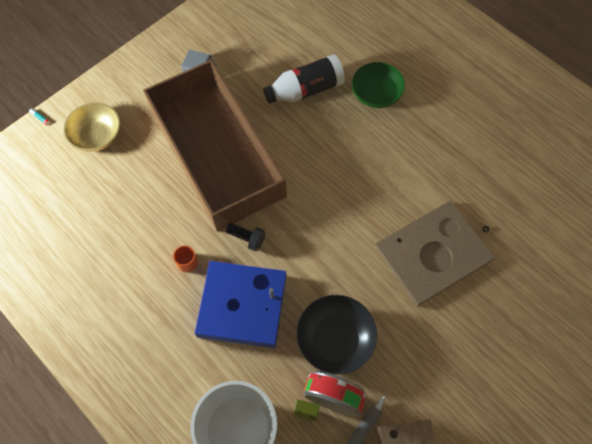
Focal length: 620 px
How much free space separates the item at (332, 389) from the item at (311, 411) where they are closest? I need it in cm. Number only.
0.6
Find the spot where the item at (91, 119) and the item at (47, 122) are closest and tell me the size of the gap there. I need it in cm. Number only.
4.6
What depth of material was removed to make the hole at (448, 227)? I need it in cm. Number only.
0.4
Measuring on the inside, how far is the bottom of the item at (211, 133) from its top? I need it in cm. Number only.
5.8
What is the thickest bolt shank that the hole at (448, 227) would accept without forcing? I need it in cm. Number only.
3.3
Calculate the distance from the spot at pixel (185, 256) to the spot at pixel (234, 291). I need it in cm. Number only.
10.8
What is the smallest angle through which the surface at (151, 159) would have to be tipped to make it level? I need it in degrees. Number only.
0
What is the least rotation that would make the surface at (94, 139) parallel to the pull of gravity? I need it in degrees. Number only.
90
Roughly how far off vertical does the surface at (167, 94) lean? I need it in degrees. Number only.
0
